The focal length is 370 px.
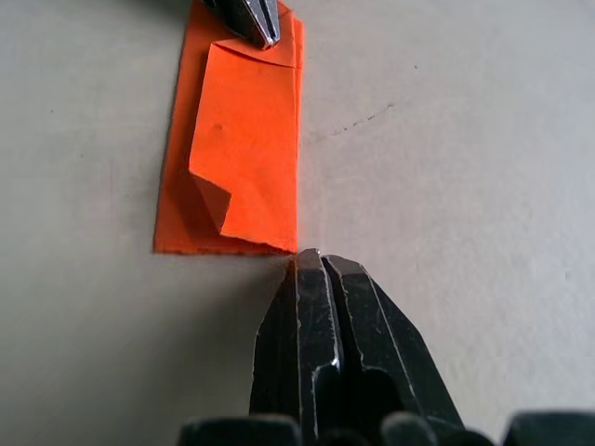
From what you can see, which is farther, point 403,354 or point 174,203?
point 174,203

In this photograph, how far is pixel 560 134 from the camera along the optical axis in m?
0.14

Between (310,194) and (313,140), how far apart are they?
2.1 centimetres

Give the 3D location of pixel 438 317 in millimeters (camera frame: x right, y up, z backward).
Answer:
(40, -28, -103)

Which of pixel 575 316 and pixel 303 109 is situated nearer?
pixel 575 316

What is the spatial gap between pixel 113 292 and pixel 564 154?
157 mm

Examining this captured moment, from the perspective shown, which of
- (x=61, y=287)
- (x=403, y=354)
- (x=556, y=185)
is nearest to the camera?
(x=403, y=354)

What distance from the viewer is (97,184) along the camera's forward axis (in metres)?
0.11

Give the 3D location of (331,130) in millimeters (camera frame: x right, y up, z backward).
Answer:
(12, 32, -131)

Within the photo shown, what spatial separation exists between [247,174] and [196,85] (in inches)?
1.72

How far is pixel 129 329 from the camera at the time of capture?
0.314ft

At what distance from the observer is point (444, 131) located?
132 mm

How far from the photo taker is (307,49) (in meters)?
0.14

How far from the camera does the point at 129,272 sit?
0.10 m

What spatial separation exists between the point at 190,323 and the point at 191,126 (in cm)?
6.5

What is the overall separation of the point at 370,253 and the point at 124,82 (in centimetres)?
10.7

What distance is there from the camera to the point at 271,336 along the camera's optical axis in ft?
0.22

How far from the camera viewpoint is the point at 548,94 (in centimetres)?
14.5

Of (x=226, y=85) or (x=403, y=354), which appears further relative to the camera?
(x=226, y=85)

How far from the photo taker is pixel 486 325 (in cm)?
10.3

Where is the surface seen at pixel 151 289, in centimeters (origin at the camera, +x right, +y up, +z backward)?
(-4.0, -1.9, -10.0)

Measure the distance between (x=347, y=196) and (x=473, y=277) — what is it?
1.80 inches

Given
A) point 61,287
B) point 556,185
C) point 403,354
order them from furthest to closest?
point 556,185 → point 61,287 → point 403,354
